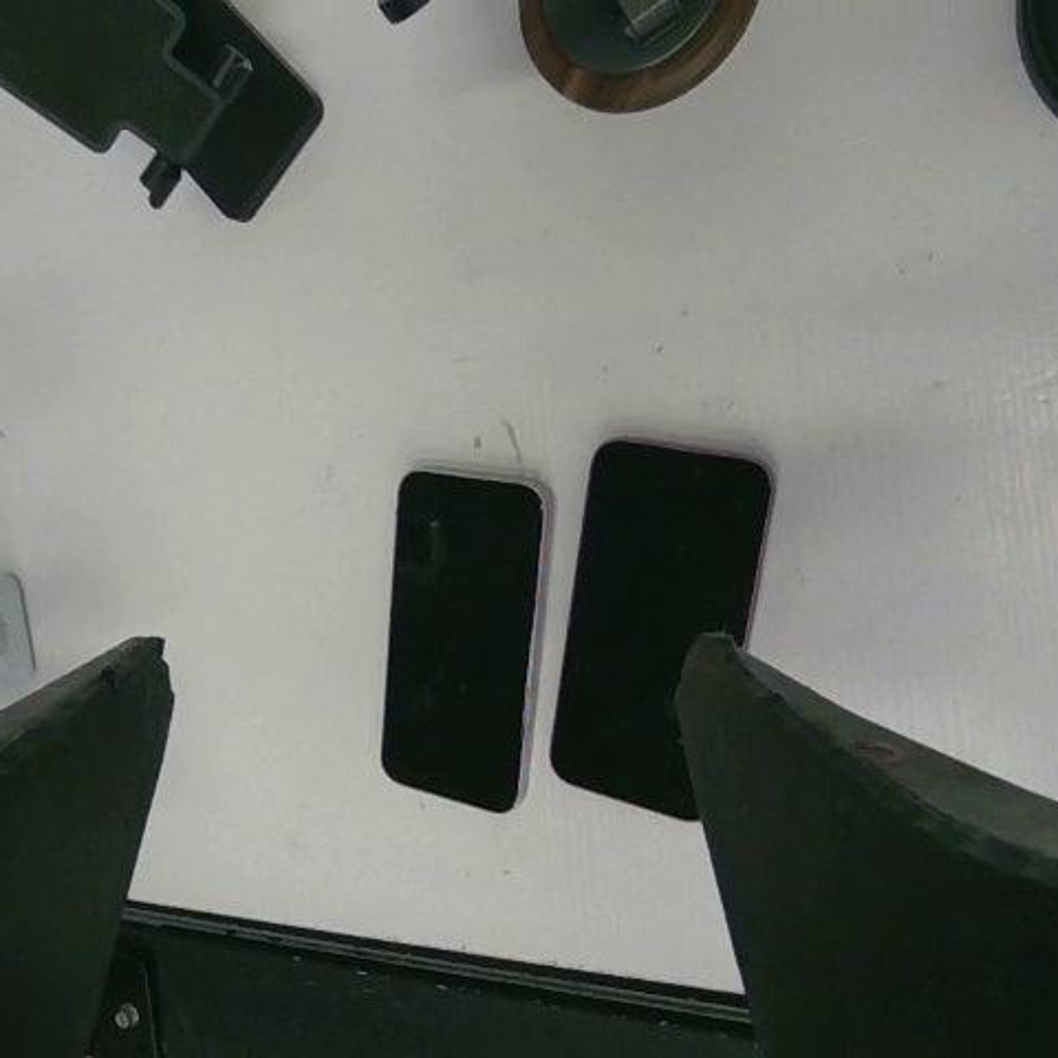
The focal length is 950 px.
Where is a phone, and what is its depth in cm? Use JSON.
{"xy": [677, 508], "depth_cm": 36.7}
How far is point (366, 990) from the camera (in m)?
0.468
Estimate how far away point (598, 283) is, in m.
0.382
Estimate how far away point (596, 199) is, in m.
0.379
